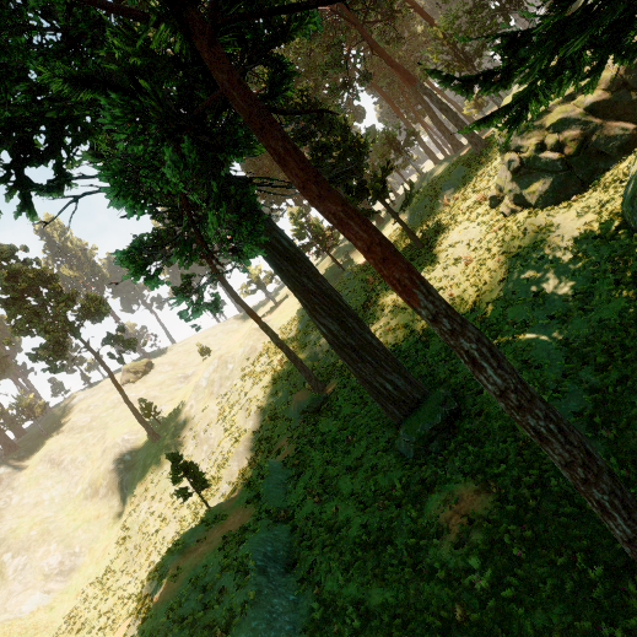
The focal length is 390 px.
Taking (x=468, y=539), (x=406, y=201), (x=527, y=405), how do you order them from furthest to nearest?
(x=406, y=201), (x=468, y=539), (x=527, y=405)

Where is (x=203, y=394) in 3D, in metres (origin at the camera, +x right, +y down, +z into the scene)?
(-11.77, 7.65, 40.33)

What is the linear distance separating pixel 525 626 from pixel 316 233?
3652cm

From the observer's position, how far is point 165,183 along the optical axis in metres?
9.25

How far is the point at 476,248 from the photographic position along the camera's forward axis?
2199cm

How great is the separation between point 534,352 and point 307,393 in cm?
1564

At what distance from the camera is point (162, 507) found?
32.1 meters

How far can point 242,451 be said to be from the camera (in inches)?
1096

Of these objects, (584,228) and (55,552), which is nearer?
(584,228)

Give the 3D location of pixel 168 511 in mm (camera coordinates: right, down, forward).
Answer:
(-11743, 15015, 31374)

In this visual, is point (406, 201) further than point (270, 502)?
Yes

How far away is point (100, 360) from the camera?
3928 centimetres

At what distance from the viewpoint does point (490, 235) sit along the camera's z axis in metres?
21.4

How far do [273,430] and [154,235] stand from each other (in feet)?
49.6

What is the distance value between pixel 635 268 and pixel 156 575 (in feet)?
75.7

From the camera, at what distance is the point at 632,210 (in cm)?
1345

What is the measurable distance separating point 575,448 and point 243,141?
972 centimetres

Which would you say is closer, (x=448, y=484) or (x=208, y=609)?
(x=448, y=484)

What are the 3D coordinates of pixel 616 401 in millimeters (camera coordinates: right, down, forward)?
(8422, 2327, 11241)

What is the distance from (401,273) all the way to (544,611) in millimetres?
7781

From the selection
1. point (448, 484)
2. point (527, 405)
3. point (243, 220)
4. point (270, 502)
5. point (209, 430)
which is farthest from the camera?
point (209, 430)

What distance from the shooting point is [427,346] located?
1993 cm

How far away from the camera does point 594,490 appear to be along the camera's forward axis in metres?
7.23
